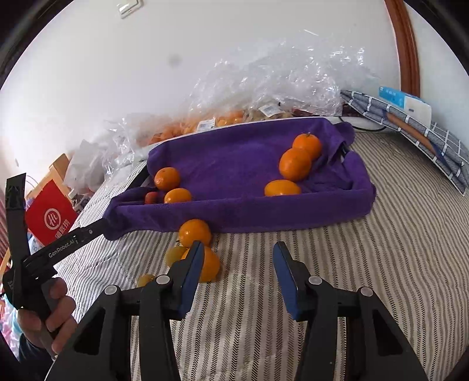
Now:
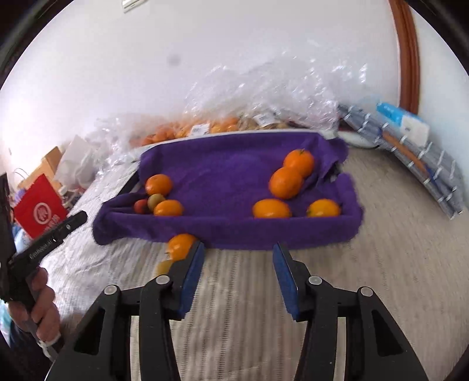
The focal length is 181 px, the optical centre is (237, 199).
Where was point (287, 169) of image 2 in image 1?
[296, 151]
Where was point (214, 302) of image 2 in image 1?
[227, 287]
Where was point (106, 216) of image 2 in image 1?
[115, 209]
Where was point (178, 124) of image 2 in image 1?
[185, 122]
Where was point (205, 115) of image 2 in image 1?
[210, 111]
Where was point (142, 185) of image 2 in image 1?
[151, 179]
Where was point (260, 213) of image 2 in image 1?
[271, 193]
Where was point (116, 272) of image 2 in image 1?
[126, 265]
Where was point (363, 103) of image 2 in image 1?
[365, 87]
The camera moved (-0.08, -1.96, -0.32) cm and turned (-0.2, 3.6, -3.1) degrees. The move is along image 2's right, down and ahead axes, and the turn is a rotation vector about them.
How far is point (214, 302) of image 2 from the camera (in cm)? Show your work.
Match in image 1: (227, 287)
Lens distortion: too large to triangulate
Estimated depth ≈ 14.6 cm
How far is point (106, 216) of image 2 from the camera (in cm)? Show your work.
Match in image 1: (115, 209)
Lens distortion: too large to triangulate
Estimated depth ≈ 20.6 cm
